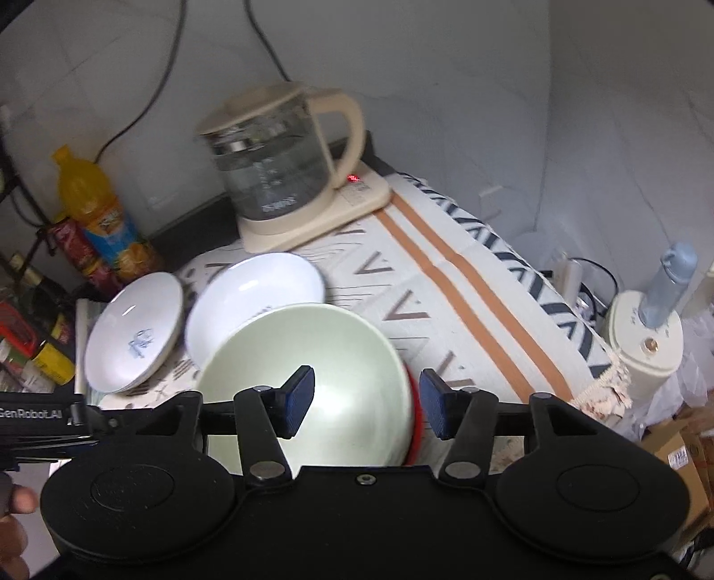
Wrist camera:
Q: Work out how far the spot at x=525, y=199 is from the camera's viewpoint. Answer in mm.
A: 901mm
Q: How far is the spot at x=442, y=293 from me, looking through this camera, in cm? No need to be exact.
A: 34cm
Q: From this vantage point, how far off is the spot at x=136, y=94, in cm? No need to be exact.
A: 34cm
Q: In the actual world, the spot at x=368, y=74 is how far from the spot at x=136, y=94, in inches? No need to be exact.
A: 15in
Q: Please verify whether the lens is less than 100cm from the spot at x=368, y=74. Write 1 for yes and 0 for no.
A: 1
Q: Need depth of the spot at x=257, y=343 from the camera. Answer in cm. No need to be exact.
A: 24cm
